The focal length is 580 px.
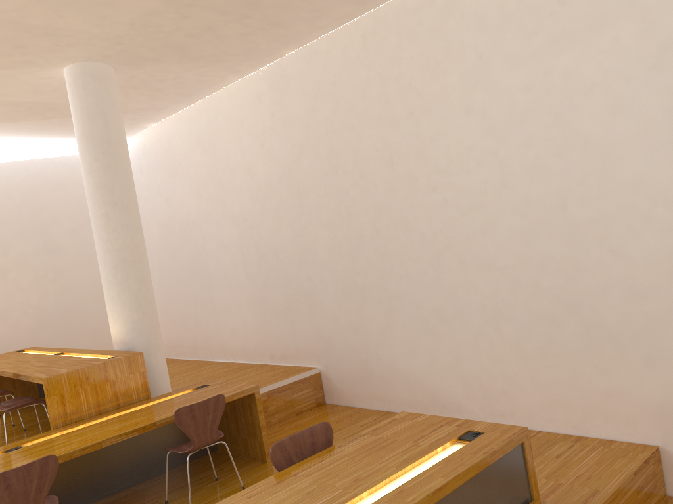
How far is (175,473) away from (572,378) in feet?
10.1

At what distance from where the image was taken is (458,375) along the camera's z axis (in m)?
4.66

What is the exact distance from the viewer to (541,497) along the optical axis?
10.5 feet

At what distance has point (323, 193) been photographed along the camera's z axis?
553 centimetres

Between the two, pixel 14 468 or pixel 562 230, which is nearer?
pixel 14 468

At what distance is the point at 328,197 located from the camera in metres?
5.48

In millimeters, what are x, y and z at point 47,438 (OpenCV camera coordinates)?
(-2004, 1297, 4043)

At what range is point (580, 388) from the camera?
3926 mm

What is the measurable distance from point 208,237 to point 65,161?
8.41 ft

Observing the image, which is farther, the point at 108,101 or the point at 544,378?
the point at 108,101

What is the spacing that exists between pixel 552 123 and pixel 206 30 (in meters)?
2.87

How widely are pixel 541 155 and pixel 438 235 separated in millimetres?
1045

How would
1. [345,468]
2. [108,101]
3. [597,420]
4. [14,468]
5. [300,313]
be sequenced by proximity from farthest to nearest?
[300,313]
[108,101]
[597,420]
[14,468]
[345,468]

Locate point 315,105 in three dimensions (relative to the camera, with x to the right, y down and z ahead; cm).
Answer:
(-20, -137, 545)

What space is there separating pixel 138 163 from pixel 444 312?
5435 mm

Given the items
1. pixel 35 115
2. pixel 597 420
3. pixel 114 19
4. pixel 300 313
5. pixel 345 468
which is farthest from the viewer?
pixel 35 115

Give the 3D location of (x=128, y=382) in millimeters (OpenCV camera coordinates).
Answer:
(-1651, 1041, 4625)

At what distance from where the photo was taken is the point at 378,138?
493 cm

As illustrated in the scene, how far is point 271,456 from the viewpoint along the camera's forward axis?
2.71m

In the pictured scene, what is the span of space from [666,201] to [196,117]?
207 inches

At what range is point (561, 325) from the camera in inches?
156

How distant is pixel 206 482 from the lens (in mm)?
4312

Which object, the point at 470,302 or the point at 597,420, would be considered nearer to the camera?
the point at 597,420
